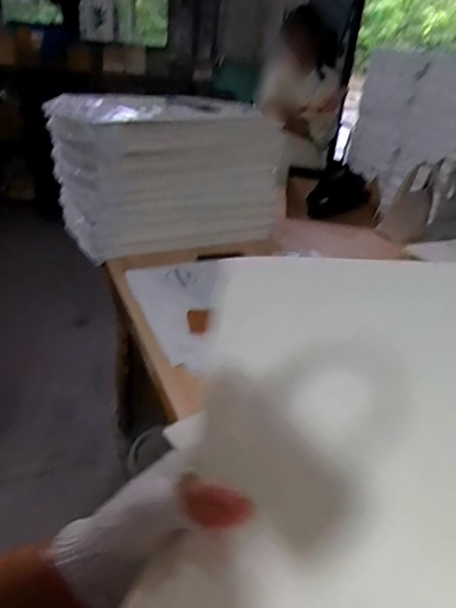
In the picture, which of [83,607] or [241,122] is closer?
[83,607]

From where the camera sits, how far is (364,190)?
1823mm

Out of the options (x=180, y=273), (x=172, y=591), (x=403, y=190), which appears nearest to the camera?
(x=172, y=591)

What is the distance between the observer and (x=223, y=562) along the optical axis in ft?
0.809

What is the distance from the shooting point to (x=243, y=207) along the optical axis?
149.6 centimetres

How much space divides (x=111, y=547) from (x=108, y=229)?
112.1 centimetres

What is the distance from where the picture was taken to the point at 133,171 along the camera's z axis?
1232 millimetres

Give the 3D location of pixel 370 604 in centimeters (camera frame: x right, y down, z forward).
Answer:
(6.8, 14.3, 22.9)

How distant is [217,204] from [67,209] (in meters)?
0.456

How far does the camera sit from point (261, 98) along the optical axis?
2187 millimetres

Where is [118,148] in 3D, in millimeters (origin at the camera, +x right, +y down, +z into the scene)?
(-264, -376, 1163)

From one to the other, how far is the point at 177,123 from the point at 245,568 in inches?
48.00

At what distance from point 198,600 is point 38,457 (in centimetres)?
159.4

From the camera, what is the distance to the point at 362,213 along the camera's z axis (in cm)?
181.2

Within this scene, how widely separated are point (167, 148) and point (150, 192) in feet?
0.410

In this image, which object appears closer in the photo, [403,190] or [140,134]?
[140,134]

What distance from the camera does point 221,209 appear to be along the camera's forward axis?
1.468 metres

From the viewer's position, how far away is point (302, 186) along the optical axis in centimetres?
197.7

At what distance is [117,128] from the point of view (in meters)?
1.161

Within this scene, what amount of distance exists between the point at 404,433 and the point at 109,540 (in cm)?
17.6

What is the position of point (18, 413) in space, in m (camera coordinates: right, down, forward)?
(-0.758, 0.396, 1.743)

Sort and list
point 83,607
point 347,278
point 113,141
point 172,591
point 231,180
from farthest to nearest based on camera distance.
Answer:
1. point 231,180
2. point 113,141
3. point 347,278
4. point 83,607
5. point 172,591

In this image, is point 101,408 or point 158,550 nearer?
point 158,550
